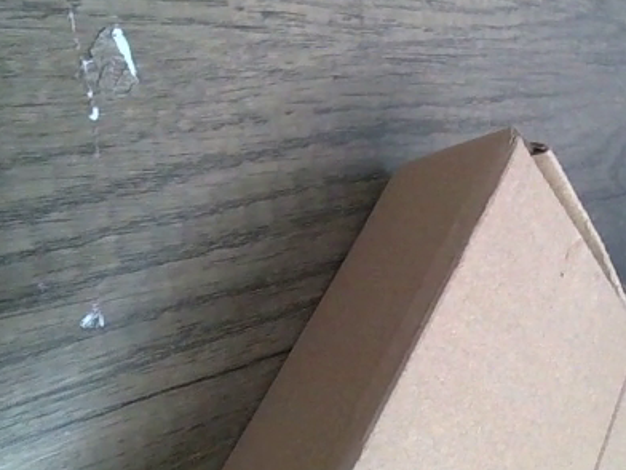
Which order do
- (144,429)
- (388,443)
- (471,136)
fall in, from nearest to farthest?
1. (388,443)
2. (144,429)
3. (471,136)

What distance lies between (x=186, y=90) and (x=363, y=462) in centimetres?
10.2

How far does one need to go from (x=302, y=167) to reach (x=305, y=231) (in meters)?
0.019

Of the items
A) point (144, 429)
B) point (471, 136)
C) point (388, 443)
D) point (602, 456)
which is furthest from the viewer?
point (471, 136)

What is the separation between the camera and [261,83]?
18.0 cm

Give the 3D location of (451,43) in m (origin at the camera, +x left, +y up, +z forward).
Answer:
(-0.051, 0.069, 0.232)

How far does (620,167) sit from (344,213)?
18.6 cm

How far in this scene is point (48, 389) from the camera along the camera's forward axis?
0.140 metres

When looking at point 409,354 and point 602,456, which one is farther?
point 602,456

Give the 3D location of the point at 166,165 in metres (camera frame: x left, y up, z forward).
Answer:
(0.036, 0.017, 0.162)

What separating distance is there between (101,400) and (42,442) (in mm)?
15

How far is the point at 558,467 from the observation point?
163 mm

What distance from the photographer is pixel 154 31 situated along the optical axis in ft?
0.532

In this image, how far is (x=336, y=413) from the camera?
140mm

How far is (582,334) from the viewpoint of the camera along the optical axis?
0.174m

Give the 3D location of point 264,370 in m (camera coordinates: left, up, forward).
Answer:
(0.014, -0.038, 0.175)

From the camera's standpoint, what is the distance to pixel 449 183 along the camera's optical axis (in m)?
0.172

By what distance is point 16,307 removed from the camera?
13.8 cm

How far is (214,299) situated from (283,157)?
1.81 inches

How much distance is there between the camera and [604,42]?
303mm

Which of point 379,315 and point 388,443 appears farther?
point 379,315

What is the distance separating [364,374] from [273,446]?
3.1cm
